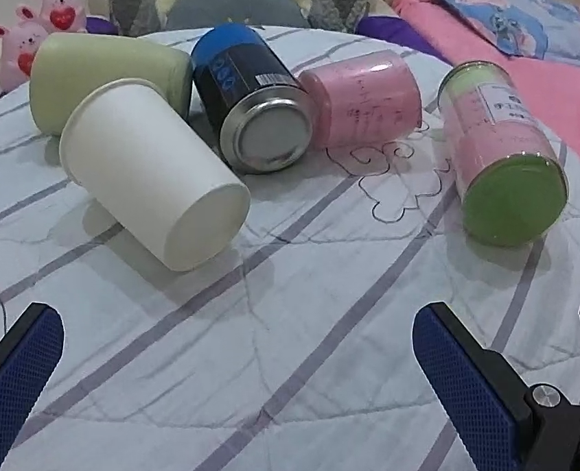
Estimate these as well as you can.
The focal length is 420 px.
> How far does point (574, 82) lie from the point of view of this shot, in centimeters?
The camera is 81.5 centimeters from point (574, 82).
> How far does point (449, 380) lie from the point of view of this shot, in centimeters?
The camera is 9.5 centimeters from point (449, 380).
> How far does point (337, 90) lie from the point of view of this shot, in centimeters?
The camera is 25.1 centimeters from point (337, 90).
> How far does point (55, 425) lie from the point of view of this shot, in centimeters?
The camera is 13.8 centimeters from point (55, 425).
